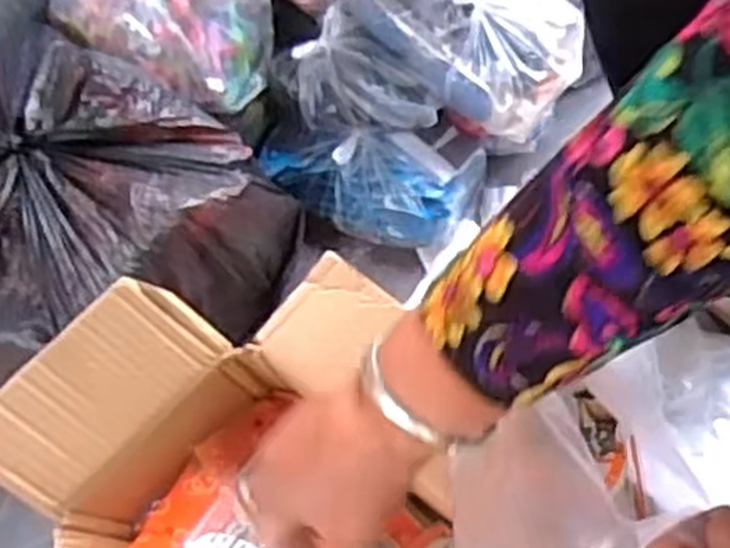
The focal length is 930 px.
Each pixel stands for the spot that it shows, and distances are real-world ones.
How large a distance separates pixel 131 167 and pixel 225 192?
0.071 metres

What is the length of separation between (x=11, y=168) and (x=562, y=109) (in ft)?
1.500

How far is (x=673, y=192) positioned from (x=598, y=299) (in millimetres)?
48

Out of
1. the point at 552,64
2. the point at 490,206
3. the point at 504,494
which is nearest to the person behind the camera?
the point at 504,494

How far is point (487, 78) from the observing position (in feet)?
2.435

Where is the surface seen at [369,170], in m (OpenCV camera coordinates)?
(0.007, -0.086, 0.807)

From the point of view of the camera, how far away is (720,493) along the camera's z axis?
2.240 ft

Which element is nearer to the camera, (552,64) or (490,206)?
(552,64)

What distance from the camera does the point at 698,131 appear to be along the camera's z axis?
0.301 meters

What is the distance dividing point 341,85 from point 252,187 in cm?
11.6

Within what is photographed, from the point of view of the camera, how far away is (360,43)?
80.4cm

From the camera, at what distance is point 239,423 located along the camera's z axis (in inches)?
26.18

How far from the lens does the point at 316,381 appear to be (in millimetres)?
588

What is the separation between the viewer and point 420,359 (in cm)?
37.1

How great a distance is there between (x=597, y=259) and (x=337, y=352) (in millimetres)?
289

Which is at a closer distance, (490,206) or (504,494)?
(504,494)

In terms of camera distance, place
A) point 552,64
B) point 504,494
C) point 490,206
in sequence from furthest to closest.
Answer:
1. point 490,206
2. point 552,64
3. point 504,494

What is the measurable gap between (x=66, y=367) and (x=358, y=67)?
13.93 inches

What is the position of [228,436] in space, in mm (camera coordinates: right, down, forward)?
(-90, 112, 659)

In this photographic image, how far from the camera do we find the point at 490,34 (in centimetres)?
73.8

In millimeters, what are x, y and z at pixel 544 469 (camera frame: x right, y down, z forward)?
(98, 107, 495)

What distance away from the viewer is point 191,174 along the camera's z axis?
2.451ft
